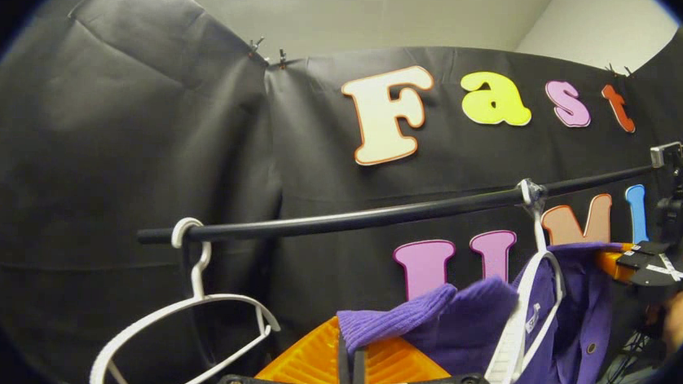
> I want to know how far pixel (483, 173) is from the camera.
62.8 centimetres.
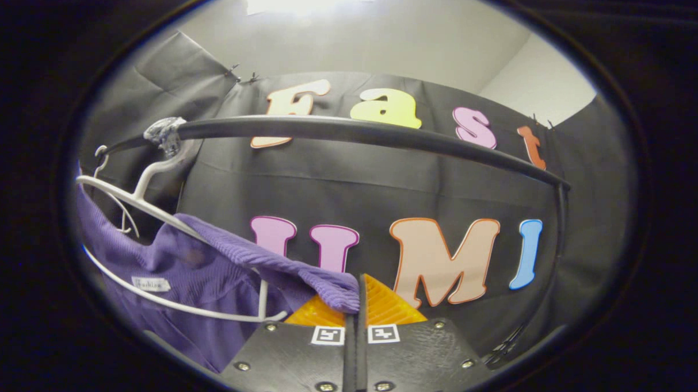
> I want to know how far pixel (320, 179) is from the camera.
47.2 centimetres.
